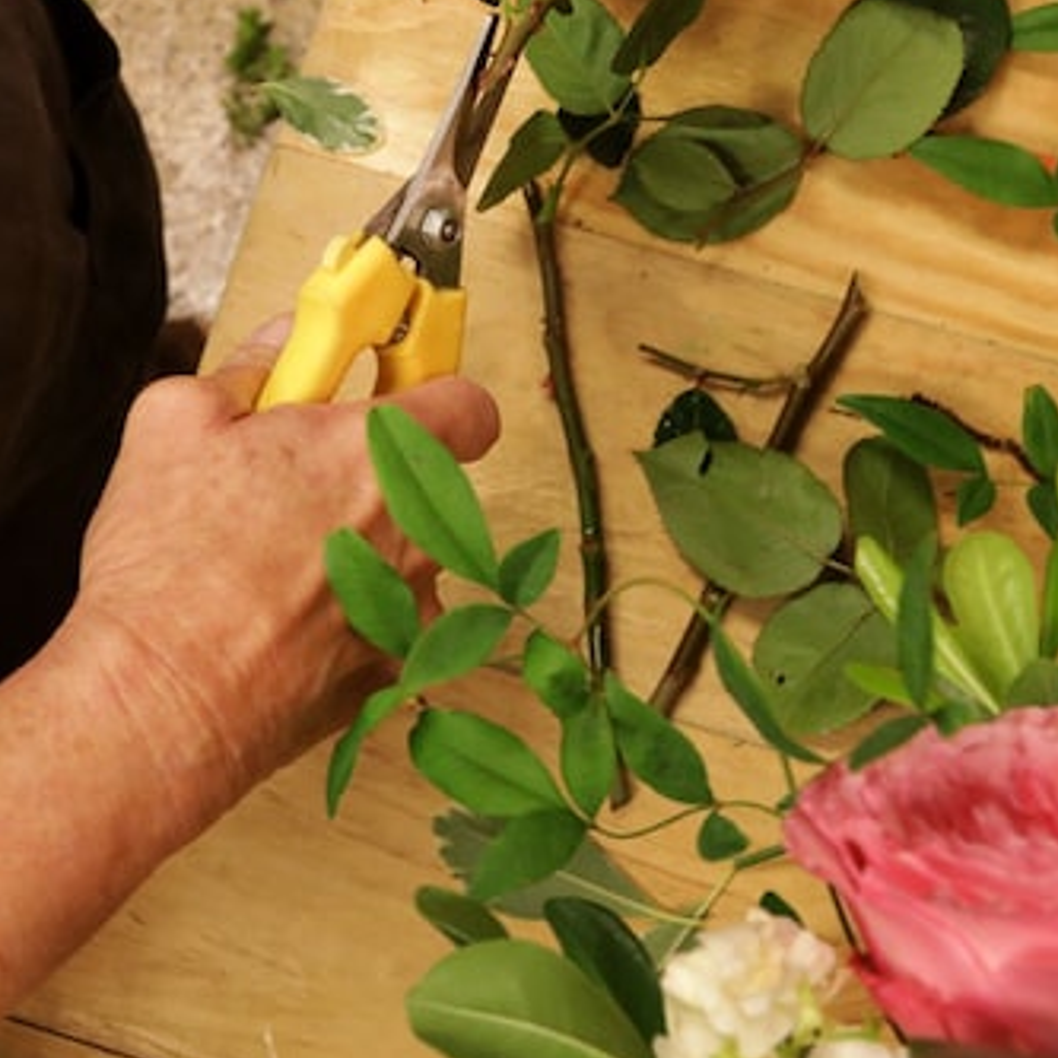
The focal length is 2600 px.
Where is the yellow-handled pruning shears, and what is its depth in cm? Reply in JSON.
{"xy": [395, 271], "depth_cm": 76.1}
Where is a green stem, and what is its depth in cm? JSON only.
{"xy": [573, 440], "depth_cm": 80.1}
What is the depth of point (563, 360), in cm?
81.0
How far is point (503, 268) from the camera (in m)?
0.833
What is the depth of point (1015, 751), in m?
0.499
